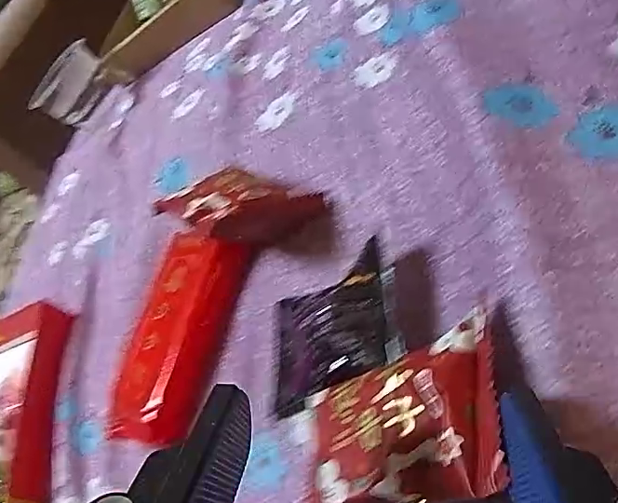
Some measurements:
### Please tell me the depth of point <256, 129> as seen from the camera.
a) 600 mm b) 301 mm c) 151 mm d) 1196 mm
b

### dist point <49, 361> to point <53, 93>?
a) 582 mm b) 276 mm
b

### How far does the camera sit from point <49, 361>?
a) 324 mm b) 480 mm
a

### Tell me which of point <289, 74> and point <53, 93> is more distant from the lens.
a) point <289, 74> b) point <53, 93>
b

### Say whether point <530, 465> is located less than 39 mm from the camera that shot this.
a) No b) Yes
a

